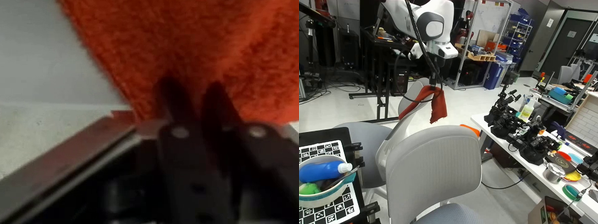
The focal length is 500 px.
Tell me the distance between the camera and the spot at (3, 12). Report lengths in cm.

Approximately 16.5 cm.

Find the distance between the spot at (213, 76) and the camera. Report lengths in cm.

Approximately 16.5 cm.

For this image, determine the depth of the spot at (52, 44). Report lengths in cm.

Approximately 16.8 cm.

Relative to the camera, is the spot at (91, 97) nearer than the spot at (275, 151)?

No.

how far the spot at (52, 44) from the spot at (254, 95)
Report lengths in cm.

Approximately 7.0 cm.

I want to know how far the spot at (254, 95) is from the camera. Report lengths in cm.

Approximately 17.1 cm.

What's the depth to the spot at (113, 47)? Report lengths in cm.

Approximately 16.9 cm.

